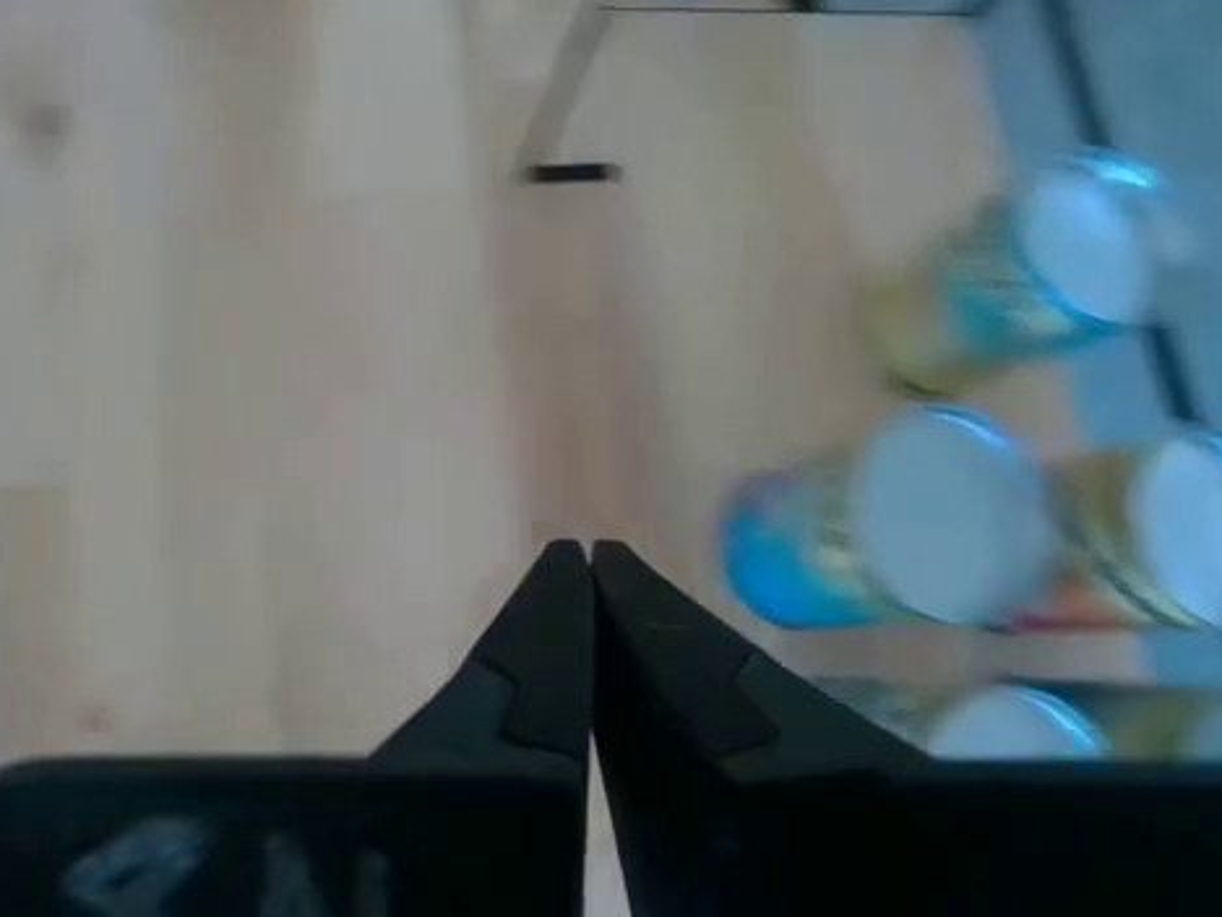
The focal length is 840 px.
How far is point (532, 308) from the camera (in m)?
0.517
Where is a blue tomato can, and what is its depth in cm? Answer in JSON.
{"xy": [897, 530], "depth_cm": 25.4}
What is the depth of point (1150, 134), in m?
1.684
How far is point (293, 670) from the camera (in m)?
0.446
